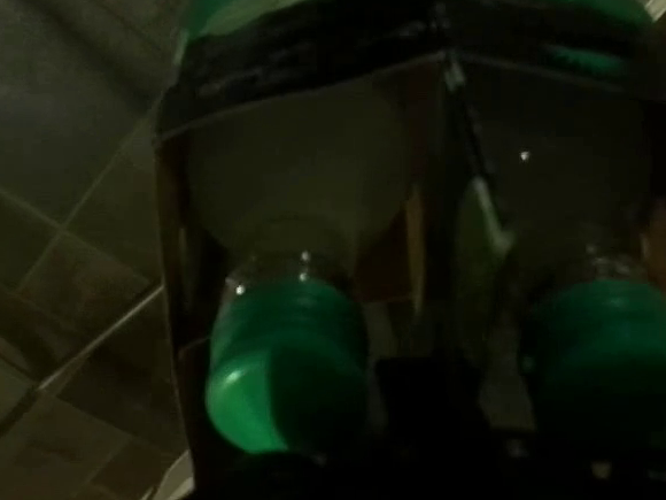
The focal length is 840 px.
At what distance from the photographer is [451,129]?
6.42 inches

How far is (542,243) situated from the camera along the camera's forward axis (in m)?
0.16

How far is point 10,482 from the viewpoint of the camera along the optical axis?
1464 millimetres

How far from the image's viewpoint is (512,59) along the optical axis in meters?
0.17

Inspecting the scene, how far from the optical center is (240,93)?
0.546 feet

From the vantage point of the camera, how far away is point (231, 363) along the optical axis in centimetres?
13.6

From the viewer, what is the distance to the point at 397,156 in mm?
168

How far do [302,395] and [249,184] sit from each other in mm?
50

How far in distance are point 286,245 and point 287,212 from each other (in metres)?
0.01

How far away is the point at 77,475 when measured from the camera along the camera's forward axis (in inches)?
57.53

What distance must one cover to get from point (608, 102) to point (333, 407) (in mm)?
81

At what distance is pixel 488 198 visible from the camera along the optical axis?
0.522 ft

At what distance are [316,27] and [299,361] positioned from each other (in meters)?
0.08

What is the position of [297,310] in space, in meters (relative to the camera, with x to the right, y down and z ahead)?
(-0.006, 0.010, 0.142)

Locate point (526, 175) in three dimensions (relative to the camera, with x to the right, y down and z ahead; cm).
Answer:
(3.6, -1.4, 16.2)

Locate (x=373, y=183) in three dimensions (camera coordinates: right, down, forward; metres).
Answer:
(0.008, -0.013, 0.169)

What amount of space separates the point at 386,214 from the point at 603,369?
53 mm

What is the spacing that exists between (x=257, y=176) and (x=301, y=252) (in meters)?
0.02
